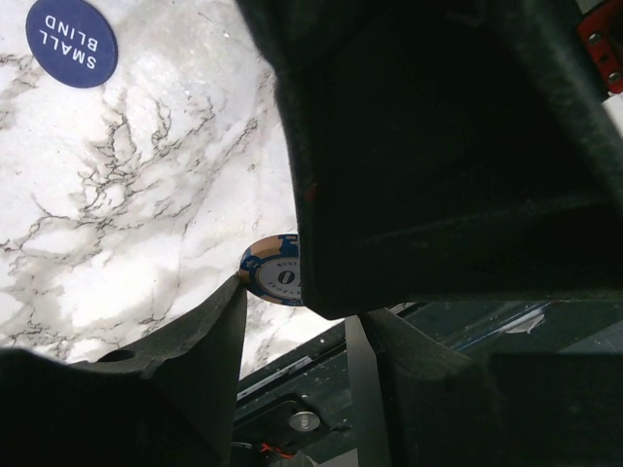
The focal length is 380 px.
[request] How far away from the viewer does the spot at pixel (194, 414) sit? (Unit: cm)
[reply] 8.0
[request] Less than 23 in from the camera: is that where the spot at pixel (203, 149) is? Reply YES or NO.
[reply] YES.
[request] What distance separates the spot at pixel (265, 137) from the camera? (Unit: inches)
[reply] 9.8
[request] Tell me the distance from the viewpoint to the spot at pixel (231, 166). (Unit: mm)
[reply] 257
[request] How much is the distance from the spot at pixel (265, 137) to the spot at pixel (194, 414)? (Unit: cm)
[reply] 19.7
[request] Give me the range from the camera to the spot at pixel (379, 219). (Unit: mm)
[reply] 76
